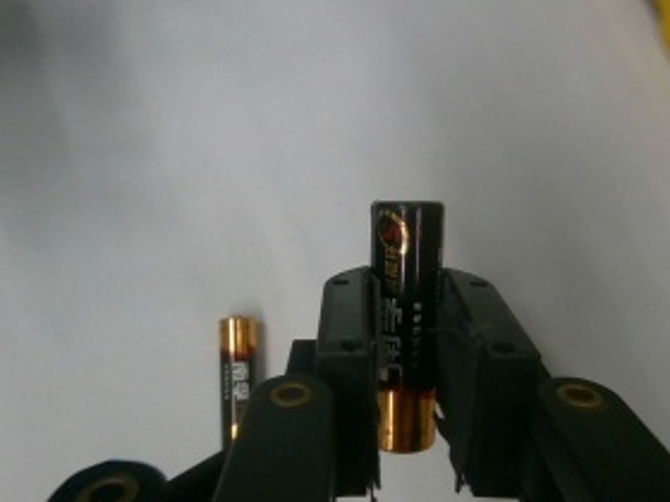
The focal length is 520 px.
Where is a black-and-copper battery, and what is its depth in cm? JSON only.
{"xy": [405, 221], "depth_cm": 8.5}
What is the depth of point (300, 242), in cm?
21.5
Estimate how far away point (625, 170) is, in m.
0.21
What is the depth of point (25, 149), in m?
0.23
